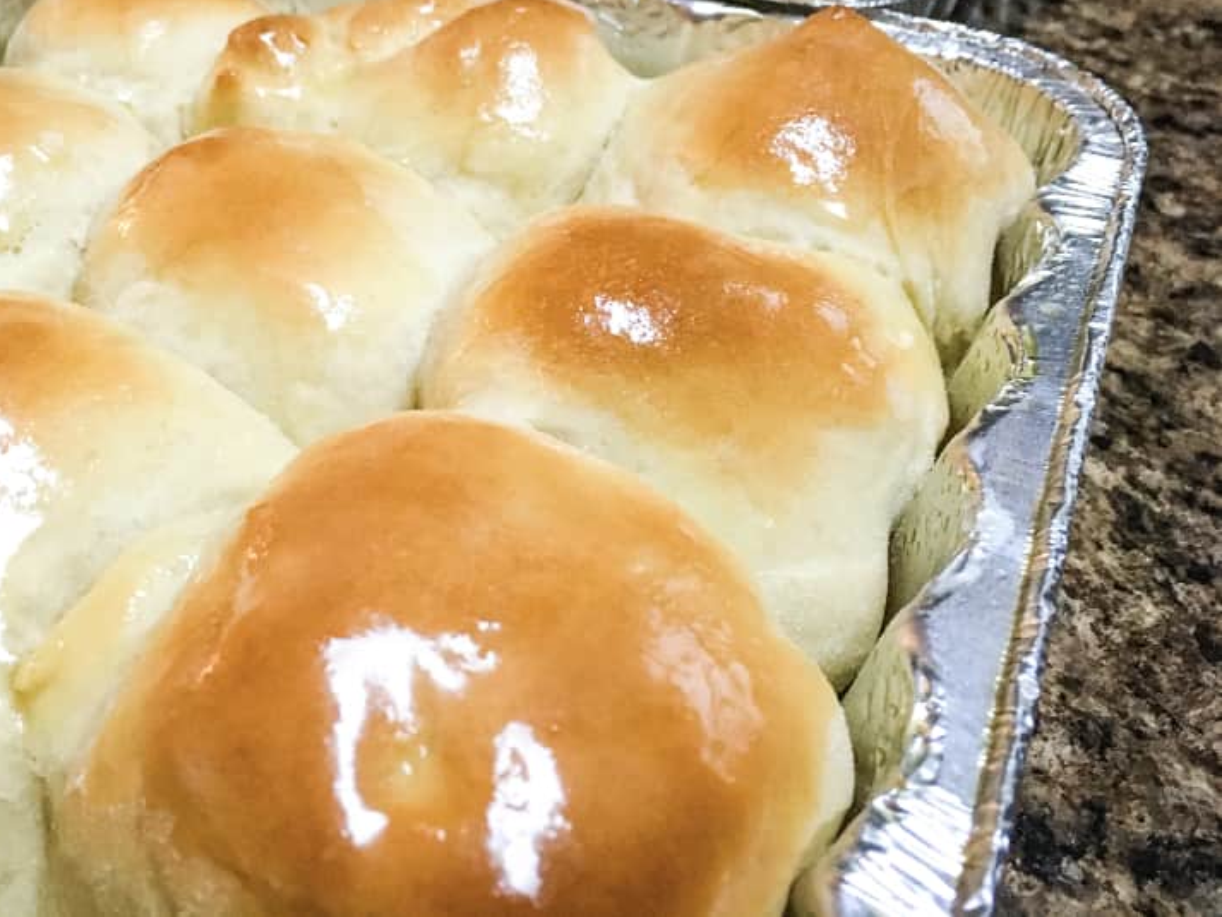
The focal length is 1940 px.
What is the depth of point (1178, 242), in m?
0.372
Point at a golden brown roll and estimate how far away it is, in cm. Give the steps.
Location: (717, 393)
Opposite edges: (491, 259), (902, 506)
Apparent size = √((902 − 491)² + (506 − 259)²) = 480 px
Real size ≈ 6.7 cm
Depth = focal length × real size ÷ apparent size = 1940 × 6.7 ÷ 480 = 27.1 cm
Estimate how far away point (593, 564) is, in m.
0.235
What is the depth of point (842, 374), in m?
0.273
